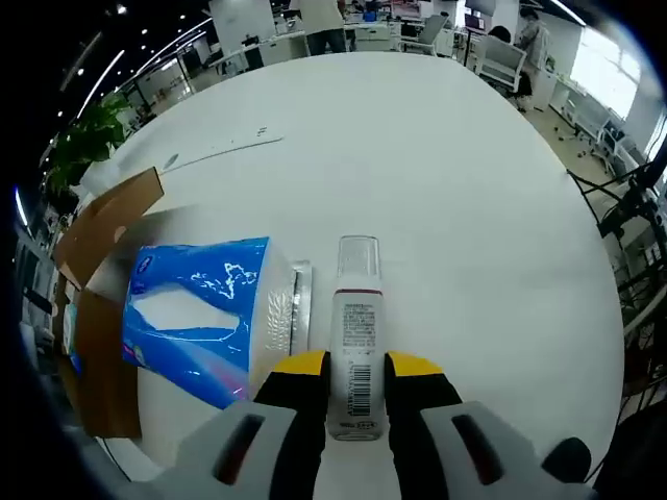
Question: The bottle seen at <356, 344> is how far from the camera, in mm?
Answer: I'd say 105 millimetres.

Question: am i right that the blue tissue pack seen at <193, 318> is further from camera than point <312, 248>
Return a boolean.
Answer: false

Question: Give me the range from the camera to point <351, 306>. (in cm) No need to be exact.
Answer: I'd say 11 centimetres.

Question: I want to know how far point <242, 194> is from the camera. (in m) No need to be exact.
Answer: Point <242, 194> sits about 0.21 metres away.

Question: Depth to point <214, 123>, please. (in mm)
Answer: 319 millimetres.

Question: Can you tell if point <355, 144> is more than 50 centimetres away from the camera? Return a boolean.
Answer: false

